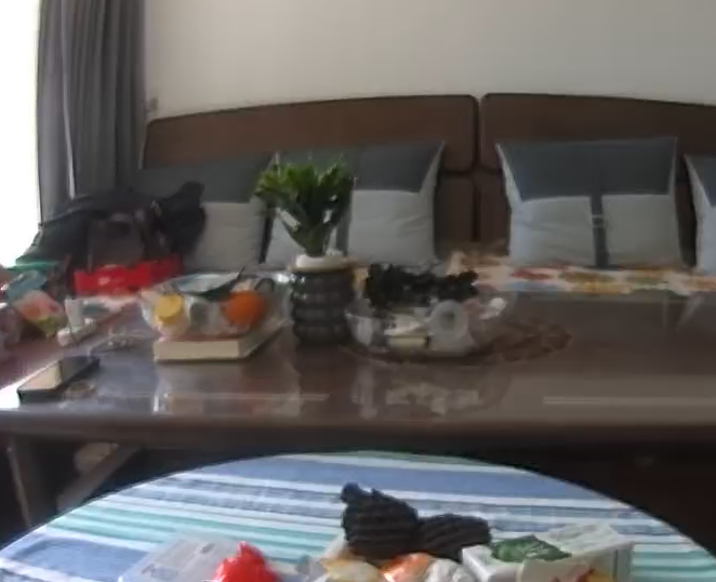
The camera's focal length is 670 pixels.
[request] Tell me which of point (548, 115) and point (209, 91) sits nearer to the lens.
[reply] Point (548, 115)
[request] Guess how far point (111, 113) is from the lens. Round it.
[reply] ~8 feet
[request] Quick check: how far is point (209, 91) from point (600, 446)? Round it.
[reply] ~8 feet
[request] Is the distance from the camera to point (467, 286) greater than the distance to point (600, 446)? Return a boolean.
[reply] True
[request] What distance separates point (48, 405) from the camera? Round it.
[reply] ~3 feet
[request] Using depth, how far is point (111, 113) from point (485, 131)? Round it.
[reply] ~5 feet
